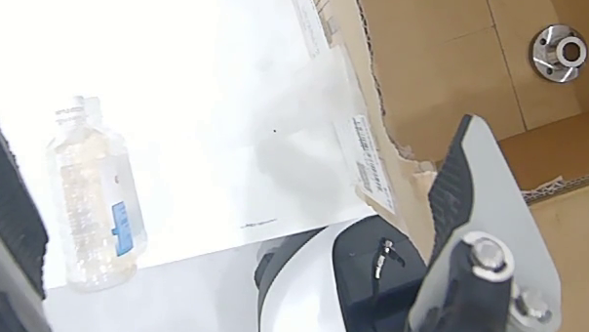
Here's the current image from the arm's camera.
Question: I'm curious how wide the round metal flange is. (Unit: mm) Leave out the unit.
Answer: 52

